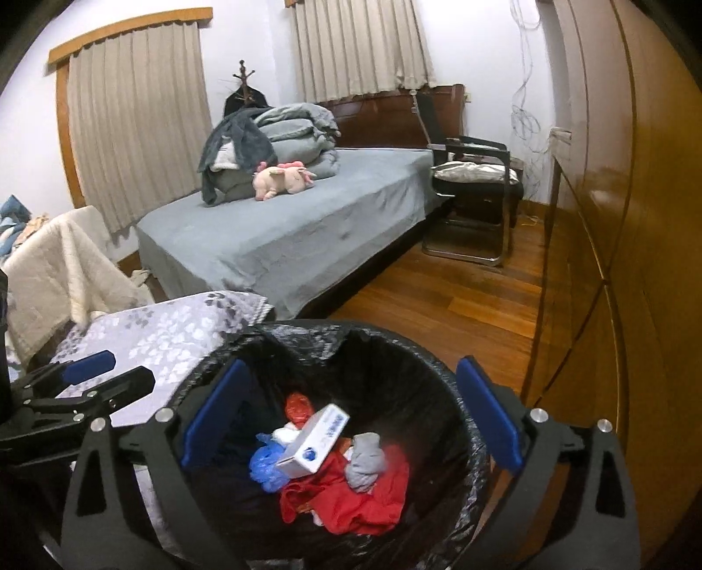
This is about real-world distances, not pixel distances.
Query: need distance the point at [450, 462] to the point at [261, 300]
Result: The direct distance between the point at [450, 462] and the point at [261, 300] works out to 0.47 m.
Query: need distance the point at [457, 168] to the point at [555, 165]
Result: The direct distance between the point at [457, 168] and the point at [555, 165] works out to 0.78 m.
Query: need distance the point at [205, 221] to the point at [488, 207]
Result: The direct distance between the point at [205, 221] and the point at [488, 207] works out to 1.78 m.
